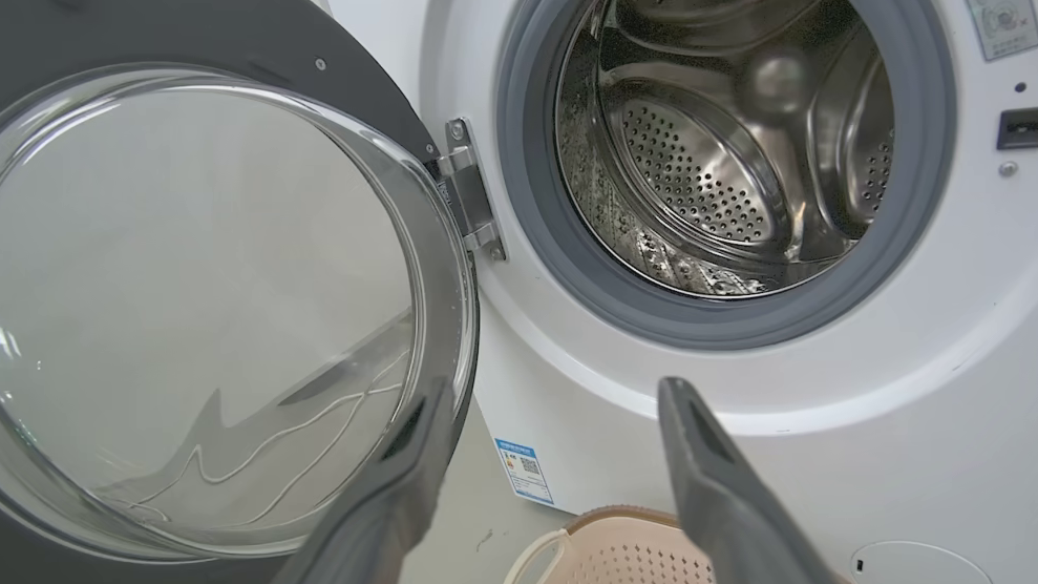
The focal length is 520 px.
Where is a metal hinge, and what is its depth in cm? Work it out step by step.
Location: (458, 165)
Opposite edges: (446, 132), (480, 248)
Apparent span = √((480 - 446)² + (248 - 132)²) = 121 px
Physical span ≈ 11.4 cm
Distance from the camera = focal length · physical span / apparent span = 520 · 11.4 / 121 = 49.0 cm
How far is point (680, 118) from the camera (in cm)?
75.4
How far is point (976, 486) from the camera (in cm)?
39.9
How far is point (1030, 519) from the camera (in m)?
0.39
